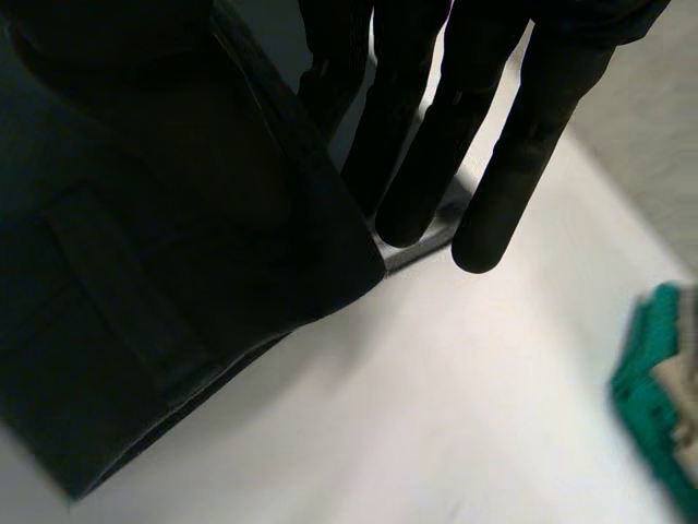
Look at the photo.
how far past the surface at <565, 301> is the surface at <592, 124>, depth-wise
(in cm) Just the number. 26.7
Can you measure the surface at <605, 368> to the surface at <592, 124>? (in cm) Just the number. 42.9
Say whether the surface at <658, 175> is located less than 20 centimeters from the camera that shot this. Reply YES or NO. NO
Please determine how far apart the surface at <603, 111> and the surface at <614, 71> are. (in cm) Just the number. 5.3
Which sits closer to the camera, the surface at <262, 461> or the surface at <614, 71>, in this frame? surface at <262, 461>
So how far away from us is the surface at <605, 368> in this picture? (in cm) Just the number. 32.9
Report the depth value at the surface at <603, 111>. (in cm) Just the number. 60.2
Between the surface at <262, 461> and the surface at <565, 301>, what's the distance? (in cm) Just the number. 28.6
